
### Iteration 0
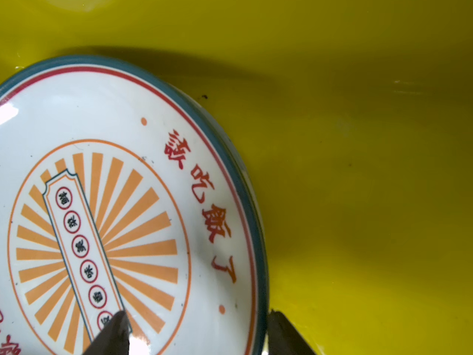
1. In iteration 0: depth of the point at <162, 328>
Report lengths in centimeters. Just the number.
12.1

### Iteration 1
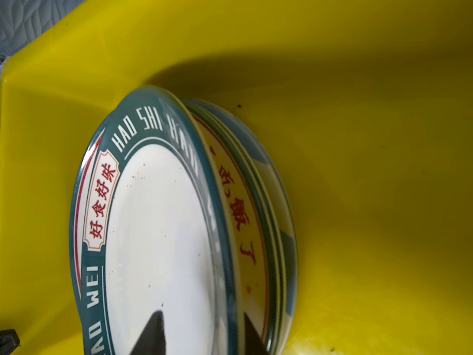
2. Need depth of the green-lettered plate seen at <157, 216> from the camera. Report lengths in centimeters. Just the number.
13.9
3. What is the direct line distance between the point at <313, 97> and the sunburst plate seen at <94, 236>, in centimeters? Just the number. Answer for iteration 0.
13.4
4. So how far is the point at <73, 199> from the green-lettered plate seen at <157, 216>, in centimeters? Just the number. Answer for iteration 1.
9.1
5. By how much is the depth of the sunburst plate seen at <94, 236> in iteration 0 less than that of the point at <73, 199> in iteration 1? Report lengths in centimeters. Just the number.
5.0
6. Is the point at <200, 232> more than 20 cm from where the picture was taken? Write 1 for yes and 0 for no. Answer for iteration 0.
0
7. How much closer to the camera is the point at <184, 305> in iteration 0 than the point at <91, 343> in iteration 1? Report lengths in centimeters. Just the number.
4.3
